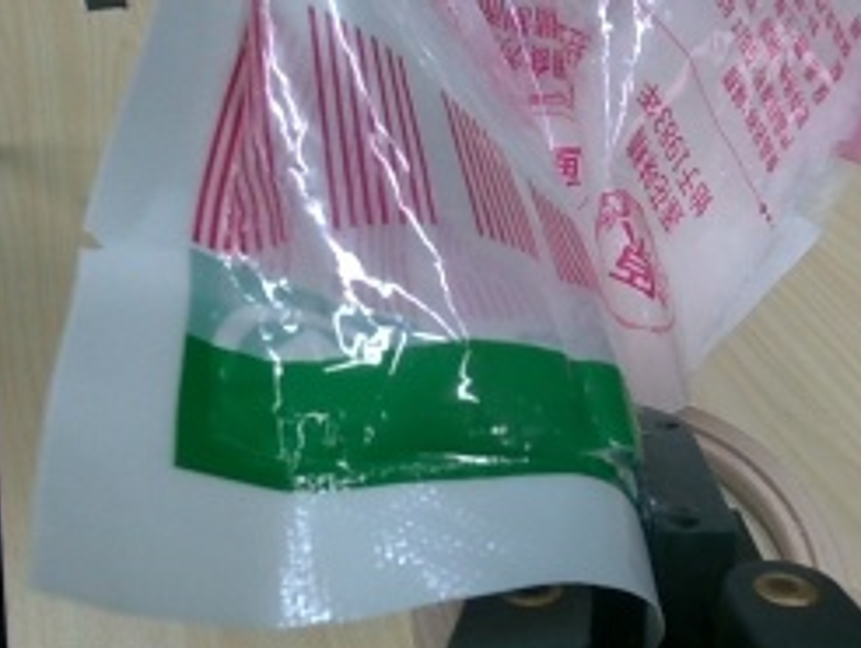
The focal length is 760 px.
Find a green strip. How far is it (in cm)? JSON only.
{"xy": [470, 411], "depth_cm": 8.4}
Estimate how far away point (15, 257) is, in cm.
29.5
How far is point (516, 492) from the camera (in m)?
0.082
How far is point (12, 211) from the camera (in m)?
0.310
